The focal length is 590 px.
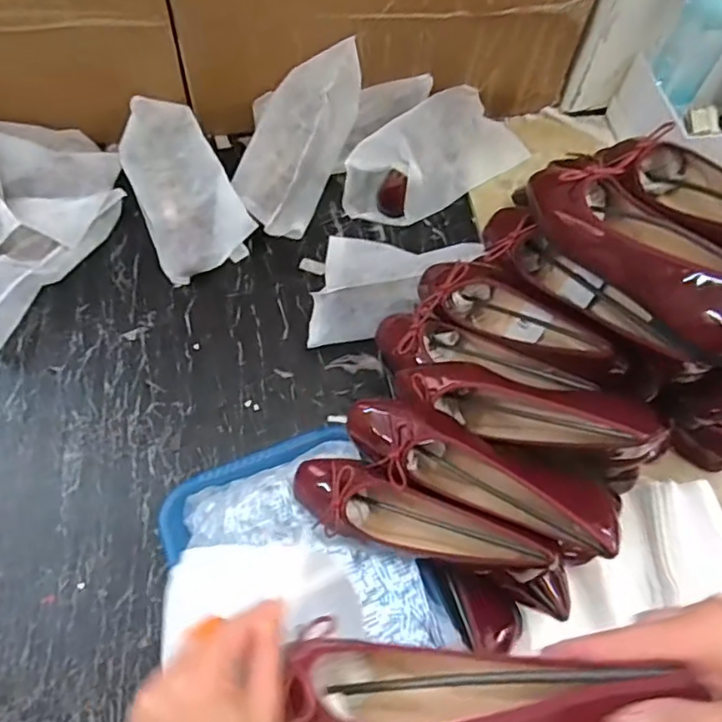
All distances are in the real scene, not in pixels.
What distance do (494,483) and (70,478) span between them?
1.639 ft

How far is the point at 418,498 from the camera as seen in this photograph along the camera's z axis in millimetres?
586

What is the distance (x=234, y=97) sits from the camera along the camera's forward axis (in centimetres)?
102.2

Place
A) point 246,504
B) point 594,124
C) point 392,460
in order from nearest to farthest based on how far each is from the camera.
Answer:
point 392,460 → point 246,504 → point 594,124

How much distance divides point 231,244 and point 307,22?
363 mm

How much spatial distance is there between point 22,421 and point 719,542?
842 mm

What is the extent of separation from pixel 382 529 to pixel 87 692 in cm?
34.7

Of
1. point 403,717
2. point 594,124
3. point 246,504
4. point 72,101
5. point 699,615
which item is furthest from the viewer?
point 594,124

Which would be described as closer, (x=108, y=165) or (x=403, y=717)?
(x=403, y=717)

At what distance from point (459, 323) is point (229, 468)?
0.985ft

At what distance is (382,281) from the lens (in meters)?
0.75

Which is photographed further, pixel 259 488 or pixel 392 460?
pixel 259 488

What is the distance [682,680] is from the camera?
270 mm

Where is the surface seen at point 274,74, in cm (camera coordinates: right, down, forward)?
(-14.2, -47.1, 97.5)

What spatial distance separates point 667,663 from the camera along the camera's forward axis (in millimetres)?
276

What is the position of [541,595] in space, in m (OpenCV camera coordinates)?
(0.171, 0.222, 0.561)

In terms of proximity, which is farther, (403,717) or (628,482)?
(628,482)

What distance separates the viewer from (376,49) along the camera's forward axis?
2.909ft

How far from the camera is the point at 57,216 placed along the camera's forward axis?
0.82 metres

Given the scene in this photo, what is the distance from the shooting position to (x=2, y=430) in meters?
0.73

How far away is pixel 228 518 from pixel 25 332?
0.43 m

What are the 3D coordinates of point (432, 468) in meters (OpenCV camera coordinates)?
(0.069, 0.104, 0.575)

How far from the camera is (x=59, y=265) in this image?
2.666ft
